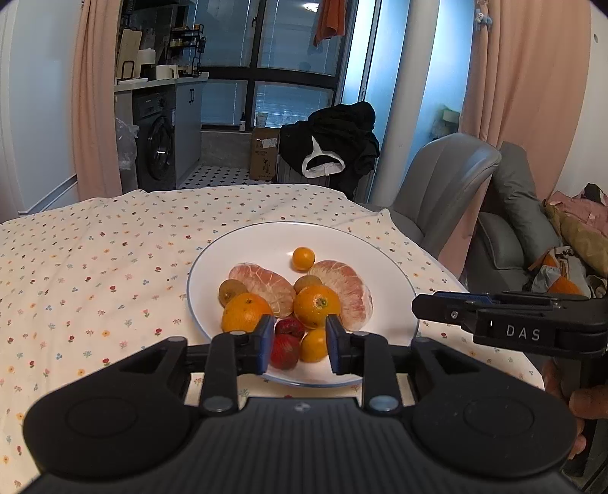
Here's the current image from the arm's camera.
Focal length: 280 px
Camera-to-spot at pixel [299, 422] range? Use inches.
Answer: 2.1
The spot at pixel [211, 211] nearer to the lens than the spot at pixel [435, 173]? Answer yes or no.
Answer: Yes
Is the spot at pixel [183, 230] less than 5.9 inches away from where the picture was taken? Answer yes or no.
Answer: No
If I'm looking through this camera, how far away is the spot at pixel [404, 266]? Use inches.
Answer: 14.0
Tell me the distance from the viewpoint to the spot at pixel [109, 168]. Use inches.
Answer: 39.1
